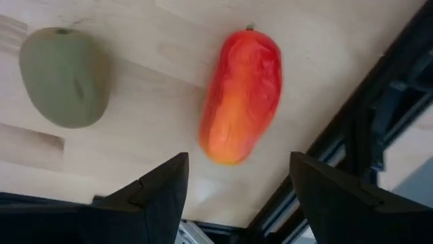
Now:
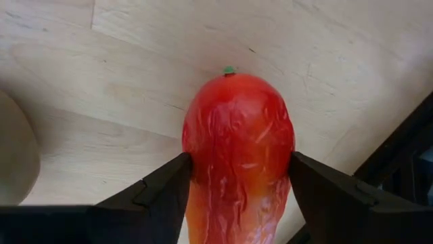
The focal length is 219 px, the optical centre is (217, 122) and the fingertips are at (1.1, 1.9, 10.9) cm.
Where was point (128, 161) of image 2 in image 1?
[166, 102]
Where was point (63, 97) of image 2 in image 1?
[127, 50]
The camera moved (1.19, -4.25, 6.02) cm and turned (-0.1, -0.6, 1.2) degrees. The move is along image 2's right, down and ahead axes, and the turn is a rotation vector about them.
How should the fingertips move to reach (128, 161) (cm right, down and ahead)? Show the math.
Match in image 1: (166, 102)
Lens distortion: small
With the camera's turn undone = (166, 102) rotated by (0.1, 0.6, -1.2) degrees = (168, 103)
Shift in y = 103 - 161 = -58 px
Pixels from centre = 103 - 122 = -19 px
Depth = (focal length * move down - pixels from centre * move ahead) / shift = (219 * (-4.25) - (-19) * 6.02) / (-58) = (-930.75 - (-114.38)) / (-58) = -816.37 / (-58) = 14.1 cm
Right of the camera = (x - centre x) * depth / focal length = (128 - 217) * 14.1 / 219 = -5.7 cm
Down from the camera = (y - centre y) * depth / focal length = (161 - 122) * 14.1 / 219 = 2.5 cm
From the fingertips = (right, down, depth) - fingertips = (-5.7, 2.5, 14.1) - (1.1, 1.9, 10.9) = (-6.8, 0.6, 3.2) cm
Would closing now pinch that exact spot? no
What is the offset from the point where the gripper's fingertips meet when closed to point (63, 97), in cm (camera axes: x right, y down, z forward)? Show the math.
Match in image 1: (127, 50)
Lens distortion: small
With the camera's turn undone = (127, 50) rotated by (0.1, 0.6, -1.2) degrees = (128, 52)
Shift in x = 128 - 63 = 65 px
Pixels from centre = 128 - 217 = -89 px
Depth = (focal length * move right - pixels from centre * move ahead) / shift = (219 * 1.19 - (-89) * 6.02) / 65 = (260.61 - (-535.78)) / 65 = 796.39 / 65 = 12.3 cm
Right of the camera ≈ -8.8 cm
Down from the camera ≈ -1.5 cm
From the fingertips = (right, down, depth) - fingertips = (-8.8, -1.5, 12.3) - (1.1, 1.9, 10.9) = (-9.9, -3.4, 1.4) cm
Would closing now pinch that exact spot? no
